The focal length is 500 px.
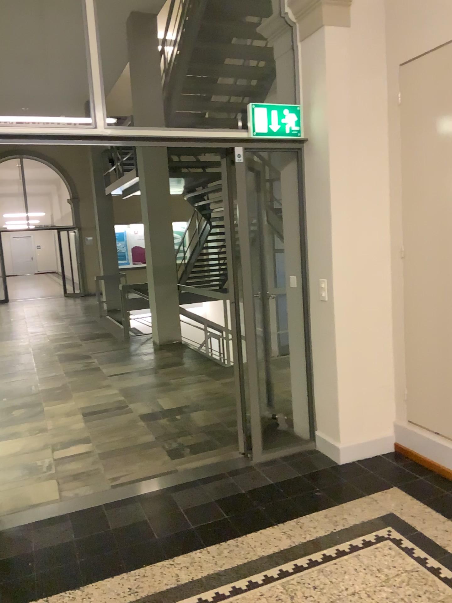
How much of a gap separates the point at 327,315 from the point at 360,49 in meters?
1.68

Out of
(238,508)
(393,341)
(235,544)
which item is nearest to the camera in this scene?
(235,544)

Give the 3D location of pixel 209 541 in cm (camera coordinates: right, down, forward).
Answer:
(-8, 125, 254)

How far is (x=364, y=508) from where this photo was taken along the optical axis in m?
2.74

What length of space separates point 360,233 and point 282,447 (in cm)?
161

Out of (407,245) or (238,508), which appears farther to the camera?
(407,245)

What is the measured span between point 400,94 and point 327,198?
0.77 metres

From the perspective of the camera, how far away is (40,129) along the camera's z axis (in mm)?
2734

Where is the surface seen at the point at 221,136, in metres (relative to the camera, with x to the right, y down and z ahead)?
(-0.02, -1.00, 3.15)

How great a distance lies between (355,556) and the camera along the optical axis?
2.36m

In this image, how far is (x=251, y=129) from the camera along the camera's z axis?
3.20 meters

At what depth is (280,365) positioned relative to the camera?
4.17 meters

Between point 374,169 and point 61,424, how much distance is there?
327 centimetres

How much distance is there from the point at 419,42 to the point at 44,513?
3.50 m

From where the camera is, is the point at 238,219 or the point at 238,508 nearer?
the point at 238,508

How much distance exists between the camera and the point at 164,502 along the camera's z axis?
296cm

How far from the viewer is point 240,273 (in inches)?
133

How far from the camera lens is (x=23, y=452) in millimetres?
3816

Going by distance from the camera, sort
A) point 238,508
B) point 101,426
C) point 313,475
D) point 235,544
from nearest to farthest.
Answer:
point 235,544 → point 238,508 → point 313,475 → point 101,426

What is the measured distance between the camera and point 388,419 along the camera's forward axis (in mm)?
3467

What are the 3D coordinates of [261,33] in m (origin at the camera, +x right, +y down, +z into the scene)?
(0.25, -1.84, 3.51)

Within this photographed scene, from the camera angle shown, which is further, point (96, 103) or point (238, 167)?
point (238, 167)

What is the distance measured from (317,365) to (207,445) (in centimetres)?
105
